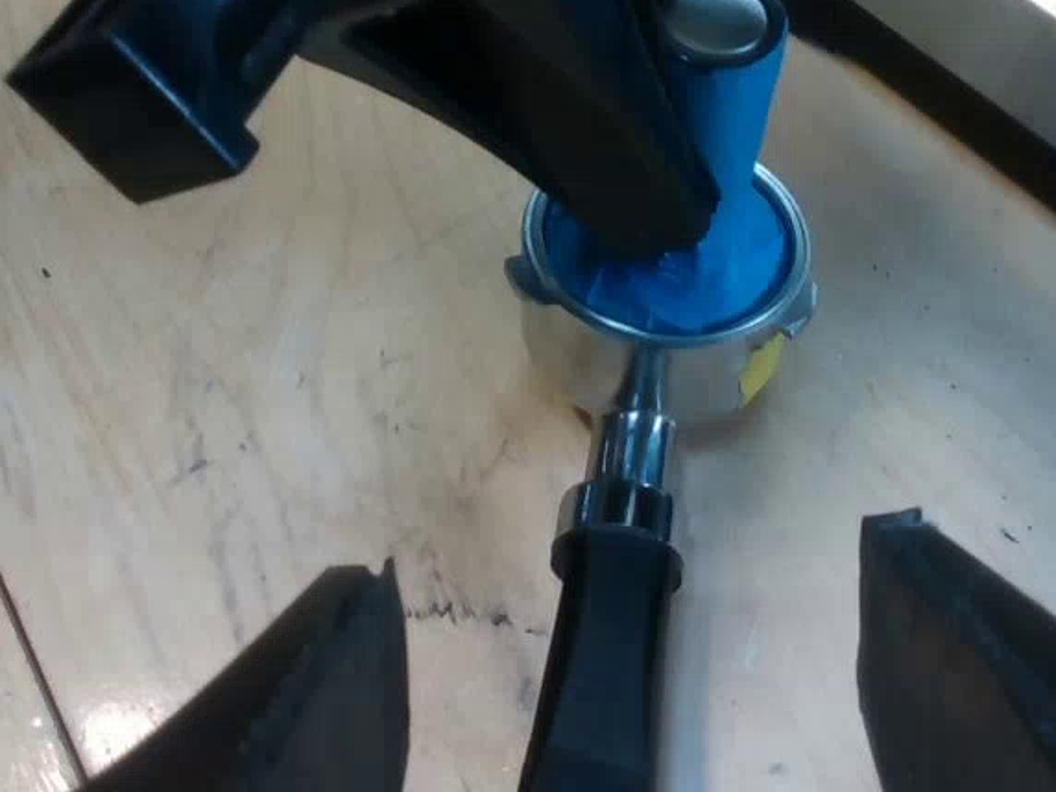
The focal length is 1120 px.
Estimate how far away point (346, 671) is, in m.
0.103
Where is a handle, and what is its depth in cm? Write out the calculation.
Pixel: (593, 744)
Edges: (549, 656), (660, 670)
Apparent size = √((660 − 549)² + (670 − 656)²) = 112 px
True size ≈ 2.0 cm
Distance = focal length × true size / apparent size = 1120 × 2.0 / 112 = 20.0 cm
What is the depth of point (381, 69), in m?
0.166
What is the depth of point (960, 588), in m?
0.101
